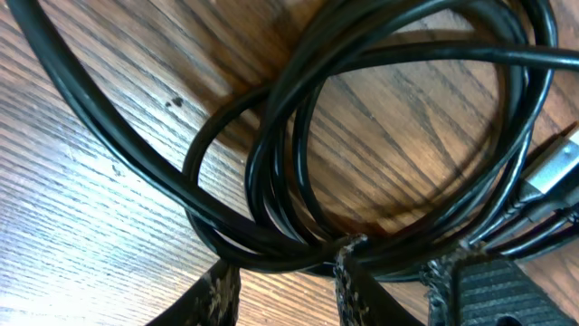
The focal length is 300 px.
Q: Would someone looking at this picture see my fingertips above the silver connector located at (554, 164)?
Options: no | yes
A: no
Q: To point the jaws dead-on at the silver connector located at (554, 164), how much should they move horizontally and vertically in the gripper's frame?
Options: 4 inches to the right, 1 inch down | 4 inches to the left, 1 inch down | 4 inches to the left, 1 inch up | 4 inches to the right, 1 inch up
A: 4 inches to the right, 1 inch up
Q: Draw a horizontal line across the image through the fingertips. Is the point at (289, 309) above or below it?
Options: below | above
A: below
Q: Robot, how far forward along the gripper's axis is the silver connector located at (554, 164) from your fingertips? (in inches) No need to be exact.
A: 1 inch
